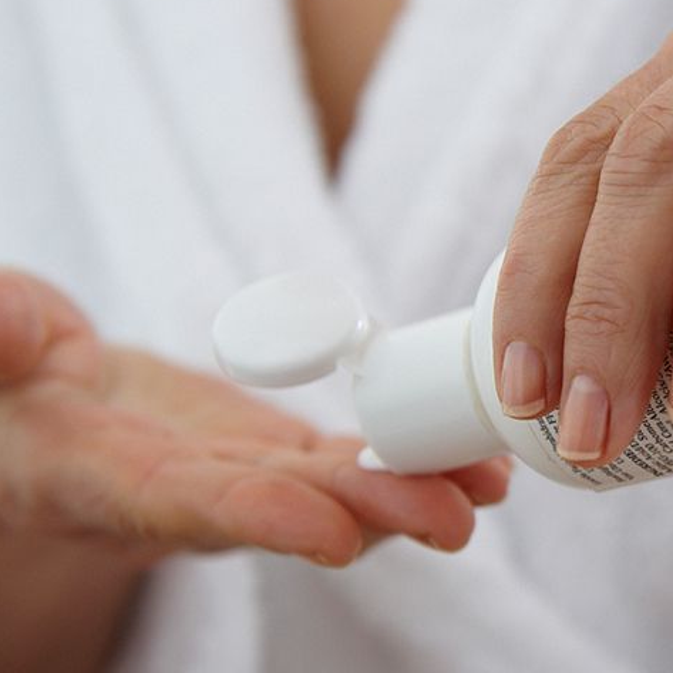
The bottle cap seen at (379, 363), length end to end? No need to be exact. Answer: I'd say 6 cm.
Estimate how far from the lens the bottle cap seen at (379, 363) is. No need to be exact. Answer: 39 cm, roughly.
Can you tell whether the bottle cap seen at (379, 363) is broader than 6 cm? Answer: No
